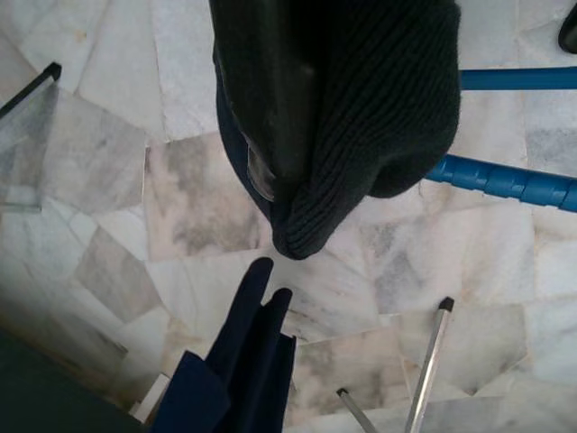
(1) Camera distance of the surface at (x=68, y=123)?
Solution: About 84.5 cm
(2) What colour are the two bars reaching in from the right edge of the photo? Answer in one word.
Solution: Blue
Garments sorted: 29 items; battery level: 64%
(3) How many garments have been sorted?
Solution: 29 items have been sorted.
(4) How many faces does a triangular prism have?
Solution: A triangular prism has five faces.
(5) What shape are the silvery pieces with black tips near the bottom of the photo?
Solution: They are long, thin, straight rods.
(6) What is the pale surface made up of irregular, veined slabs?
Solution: A stone-tiled floor
